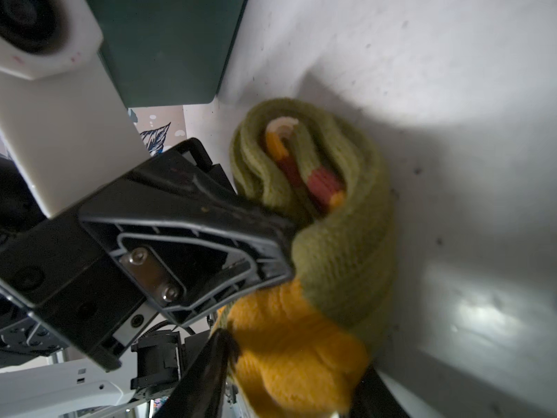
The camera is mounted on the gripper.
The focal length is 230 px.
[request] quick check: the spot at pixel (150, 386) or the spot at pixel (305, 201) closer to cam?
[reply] The spot at pixel (305, 201)
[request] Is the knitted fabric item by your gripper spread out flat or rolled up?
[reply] It is rolled up into a bundle.
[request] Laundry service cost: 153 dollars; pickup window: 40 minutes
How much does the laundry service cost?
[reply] 153 dollars
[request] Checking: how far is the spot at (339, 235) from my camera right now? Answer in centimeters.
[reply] Approximately 6 centimeters
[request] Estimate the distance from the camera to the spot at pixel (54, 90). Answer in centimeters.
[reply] Approximately 9 centimeters
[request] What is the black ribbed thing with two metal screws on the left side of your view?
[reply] A gripper finger
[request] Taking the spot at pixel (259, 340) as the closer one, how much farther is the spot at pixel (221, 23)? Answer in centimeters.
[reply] Approximately 7 centimeters
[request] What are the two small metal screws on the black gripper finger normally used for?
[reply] Fastening parts together
